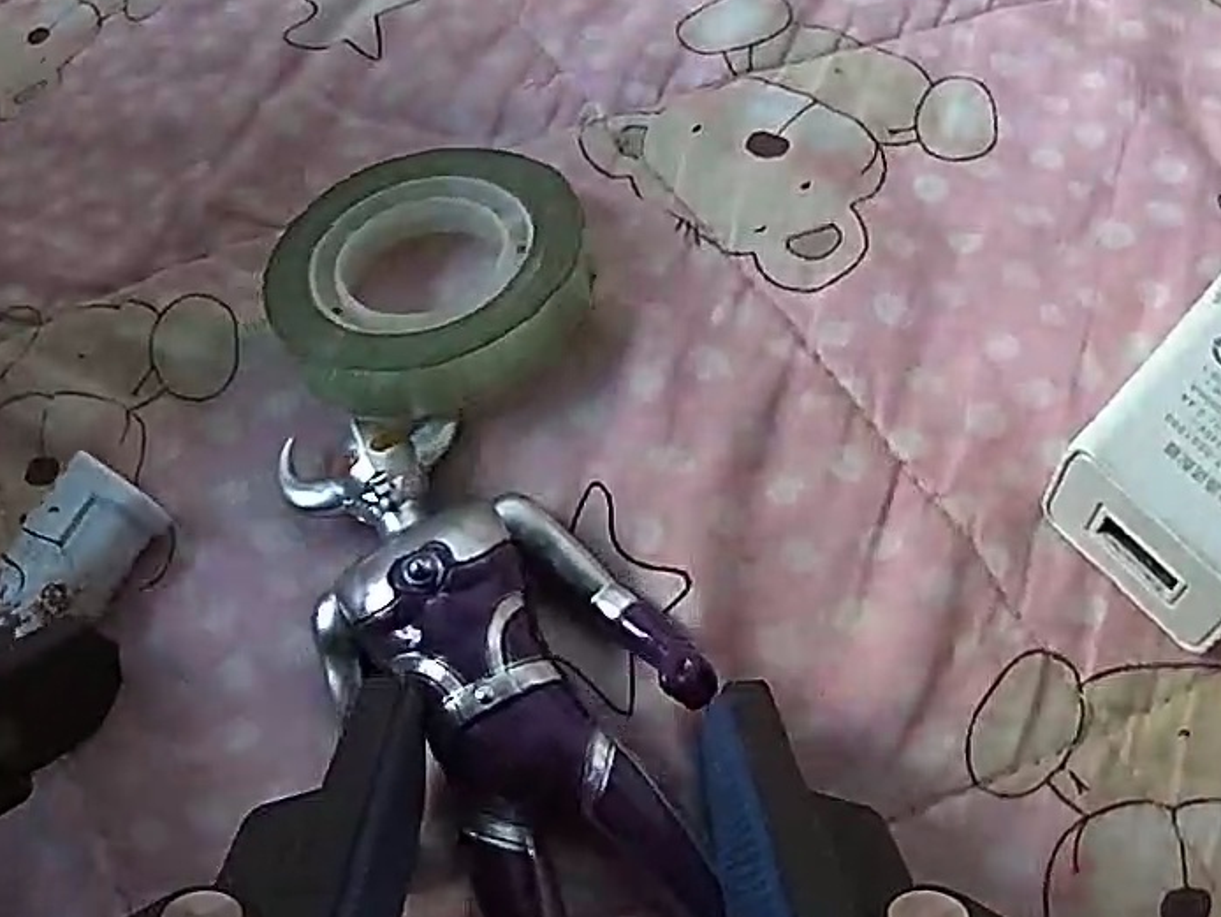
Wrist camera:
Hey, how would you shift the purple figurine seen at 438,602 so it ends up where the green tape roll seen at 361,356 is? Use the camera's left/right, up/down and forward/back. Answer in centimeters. left: 1.3 cm, then up: 3.1 cm, then forward: 2.1 cm
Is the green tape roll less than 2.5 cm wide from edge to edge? no
